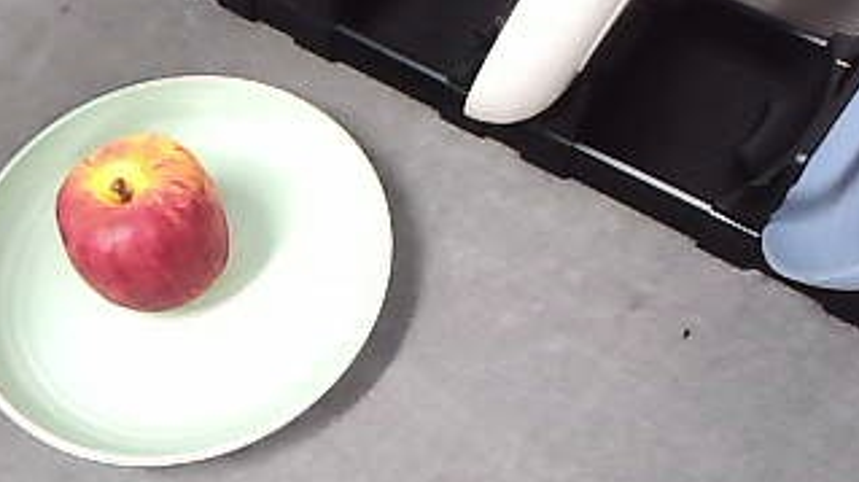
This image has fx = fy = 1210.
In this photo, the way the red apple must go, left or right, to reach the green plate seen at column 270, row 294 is right.
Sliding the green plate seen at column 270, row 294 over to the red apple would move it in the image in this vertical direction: up.
